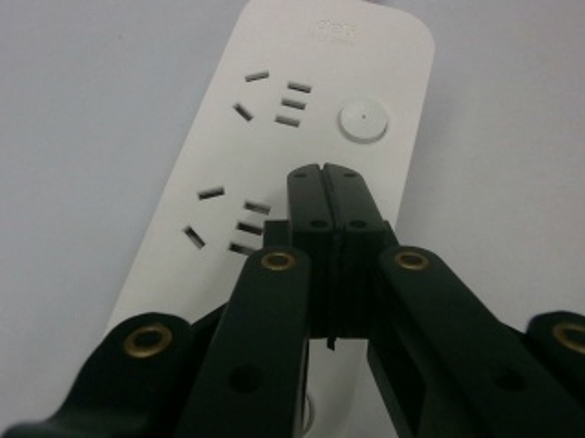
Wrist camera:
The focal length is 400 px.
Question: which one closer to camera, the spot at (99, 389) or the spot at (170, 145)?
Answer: the spot at (99, 389)

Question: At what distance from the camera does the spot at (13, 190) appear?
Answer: 0.154 m

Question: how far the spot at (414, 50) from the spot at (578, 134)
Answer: 0.076 m

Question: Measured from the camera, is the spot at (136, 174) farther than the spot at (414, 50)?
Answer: yes

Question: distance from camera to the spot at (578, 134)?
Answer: 0.150 m

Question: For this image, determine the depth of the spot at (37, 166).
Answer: 0.157 m

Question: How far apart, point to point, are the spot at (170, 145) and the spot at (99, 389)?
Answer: 0.120 m

